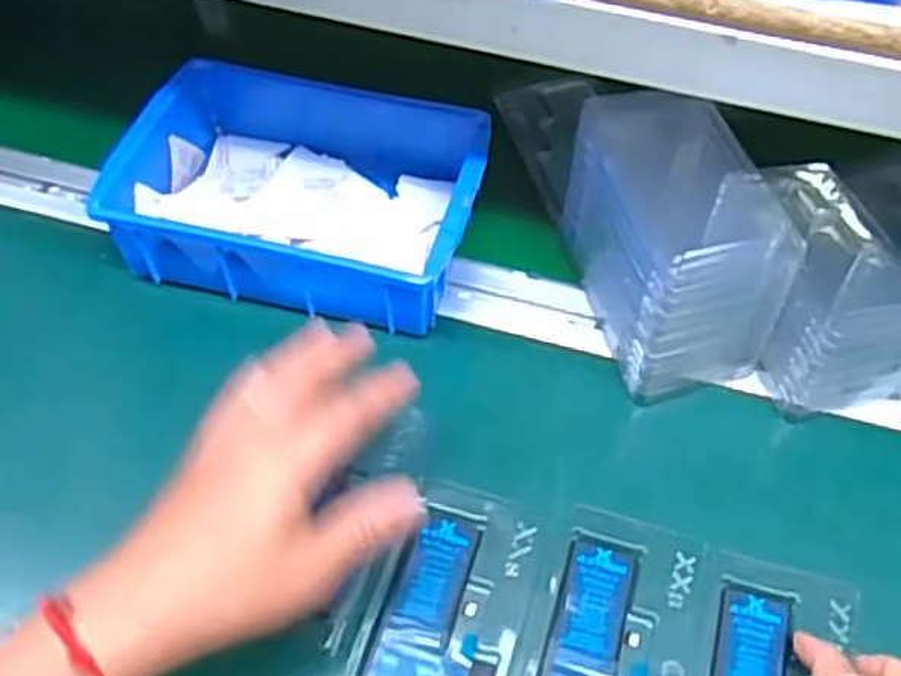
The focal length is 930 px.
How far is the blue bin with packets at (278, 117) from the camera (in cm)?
56.4
